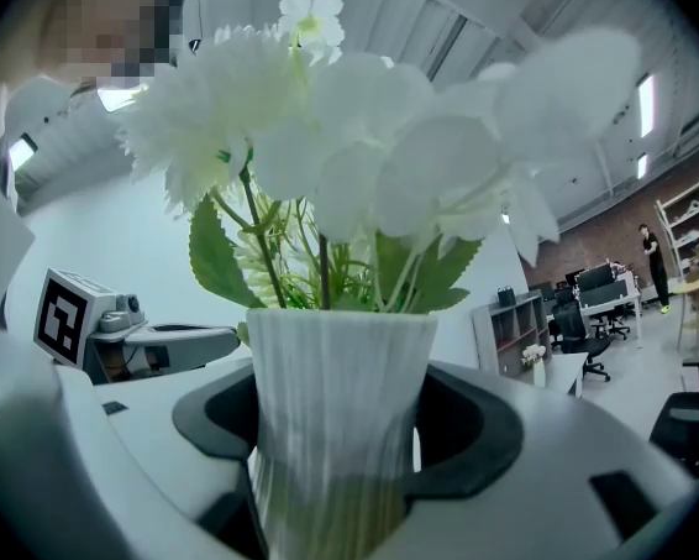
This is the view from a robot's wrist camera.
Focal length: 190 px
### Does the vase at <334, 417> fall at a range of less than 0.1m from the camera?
yes

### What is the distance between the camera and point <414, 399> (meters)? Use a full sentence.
The camera is separated from point <414, 399> by 0.082m.

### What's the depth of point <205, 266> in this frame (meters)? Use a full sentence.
Looking through the camera, point <205, 266> is about 0.088m away.

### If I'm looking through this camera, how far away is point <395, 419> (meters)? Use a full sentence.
The distance between the lens and point <395, 419> is 0.079m.

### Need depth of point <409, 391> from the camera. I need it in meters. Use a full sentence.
Judging by eye, point <409, 391> is 0.081m from the camera.

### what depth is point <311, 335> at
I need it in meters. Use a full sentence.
The depth of point <311, 335> is 0.068m.

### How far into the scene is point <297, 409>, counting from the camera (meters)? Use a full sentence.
The depth at point <297, 409> is 0.074m.

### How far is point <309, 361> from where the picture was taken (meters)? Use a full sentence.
The distance between the camera and point <309, 361> comes out to 0.071m.

